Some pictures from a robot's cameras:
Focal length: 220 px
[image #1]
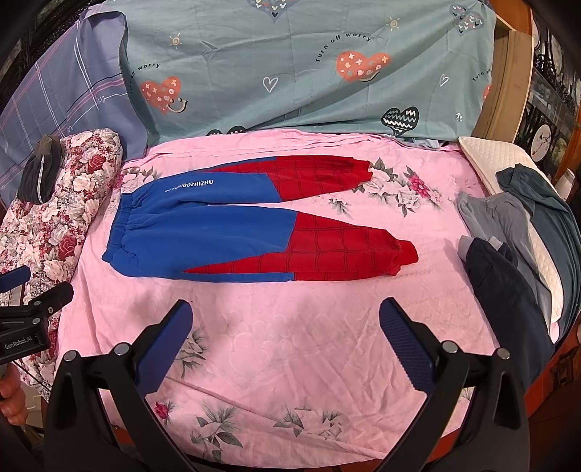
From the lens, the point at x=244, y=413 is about 22.2 cm away.
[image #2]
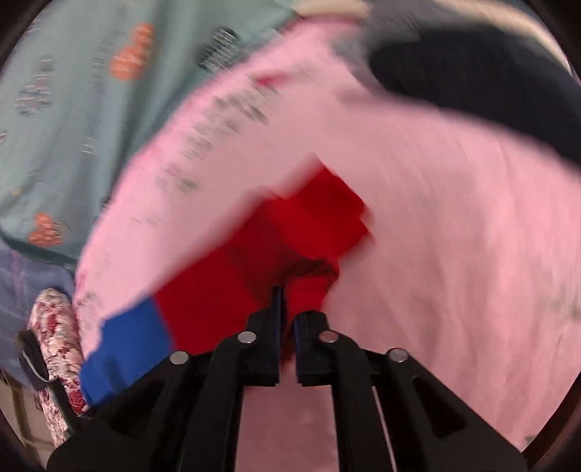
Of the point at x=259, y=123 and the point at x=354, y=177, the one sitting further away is the point at x=259, y=123.
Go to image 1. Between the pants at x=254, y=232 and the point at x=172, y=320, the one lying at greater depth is the pants at x=254, y=232.
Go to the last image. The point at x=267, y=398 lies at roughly 14.2 cm from the camera.
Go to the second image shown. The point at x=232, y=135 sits 32.4 cm from the camera.
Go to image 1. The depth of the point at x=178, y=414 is 21.7 cm.
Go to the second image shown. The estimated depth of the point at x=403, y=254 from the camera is 14.1 cm.
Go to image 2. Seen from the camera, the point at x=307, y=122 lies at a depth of 25.3 cm.
